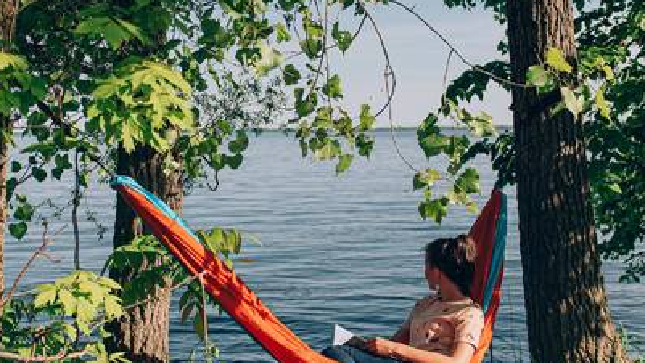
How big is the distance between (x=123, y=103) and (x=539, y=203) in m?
2.70

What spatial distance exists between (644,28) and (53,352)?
4045mm

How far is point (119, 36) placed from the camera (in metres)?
2.50

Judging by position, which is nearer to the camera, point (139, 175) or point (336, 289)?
point (139, 175)

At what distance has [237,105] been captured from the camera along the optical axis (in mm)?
6476

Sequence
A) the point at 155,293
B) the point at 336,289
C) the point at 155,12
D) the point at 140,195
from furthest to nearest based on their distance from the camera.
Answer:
1. the point at 336,289
2. the point at 155,293
3. the point at 140,195
4. the point at 155,12

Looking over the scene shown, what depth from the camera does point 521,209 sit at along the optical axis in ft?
16.1

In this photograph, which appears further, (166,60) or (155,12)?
(166,60)

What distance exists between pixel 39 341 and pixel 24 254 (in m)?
18.4

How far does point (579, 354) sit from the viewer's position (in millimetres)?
4739

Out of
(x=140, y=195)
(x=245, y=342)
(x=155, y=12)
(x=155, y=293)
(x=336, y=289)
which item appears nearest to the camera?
(x=155, y=12)

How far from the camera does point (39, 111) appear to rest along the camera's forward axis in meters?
4.09

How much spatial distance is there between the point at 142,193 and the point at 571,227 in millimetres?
2429

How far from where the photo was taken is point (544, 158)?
4744 mm

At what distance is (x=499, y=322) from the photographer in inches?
531

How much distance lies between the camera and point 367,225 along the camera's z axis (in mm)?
26796

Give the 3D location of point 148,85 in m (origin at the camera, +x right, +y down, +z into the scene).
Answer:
(-0.59, -0.33, 2.84)

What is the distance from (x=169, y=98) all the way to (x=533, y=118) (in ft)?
8.34

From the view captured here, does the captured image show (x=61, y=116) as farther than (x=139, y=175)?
No

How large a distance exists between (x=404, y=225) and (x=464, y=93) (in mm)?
21261

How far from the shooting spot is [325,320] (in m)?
13.8

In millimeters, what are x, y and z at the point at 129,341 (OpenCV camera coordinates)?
(-1087, 900, 4722)

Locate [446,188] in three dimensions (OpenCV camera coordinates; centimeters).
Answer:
(48, 3, 337)
